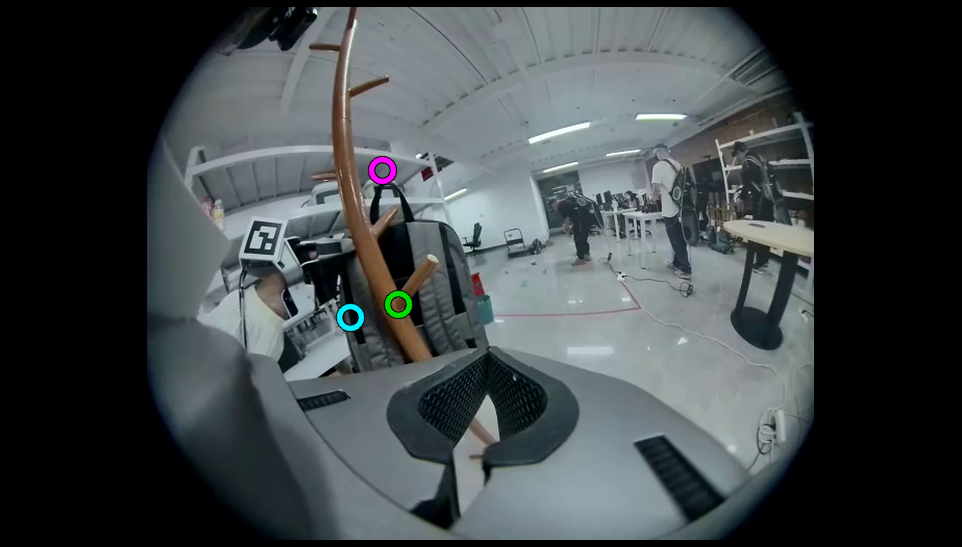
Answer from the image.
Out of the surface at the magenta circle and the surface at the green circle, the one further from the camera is the surface at the magenta circle.
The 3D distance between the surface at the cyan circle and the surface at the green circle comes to 9.5 centimetres.
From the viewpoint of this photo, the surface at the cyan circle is 19.5 centimetres away.
